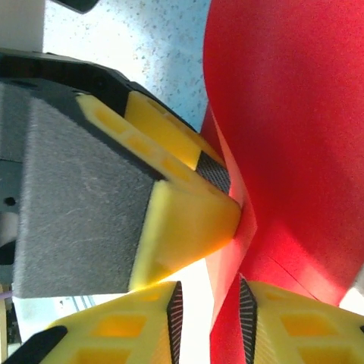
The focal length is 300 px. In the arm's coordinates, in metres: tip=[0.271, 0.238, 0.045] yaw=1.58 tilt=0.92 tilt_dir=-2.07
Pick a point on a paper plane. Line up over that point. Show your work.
Paper plane: pixel (320, 129)
Spot straight below the gripper: (284, 267)
Gap right in the image ≈ 0.015 m
Gap up in the image ≈ 0.053 m
Image right, in the arm's axes = (cos(yaw), sin(yaw)) = (cos(1.58), sin(1.58)) = (-0.009, 1.000)
Image up, in the arm's axes = (-sin(yaw), cos(yaw)) = (-1.000, -0.009)
Move = gap right · image right + gap up · image up = 0.015 · (-0.009, 1.000) + 0.053 · (-1.000, -0.009) = (-0.053, 0.015) m
New position = tip + move = (0.271, 0.238) + (-0.053, 0.015) = (0.218, 0.253) m
Length of the move = √((-0.053)² + 0.015²) = 0.055 m
Lined up already (within 0.02 m)? 0.055 ≥ 0.02, so no
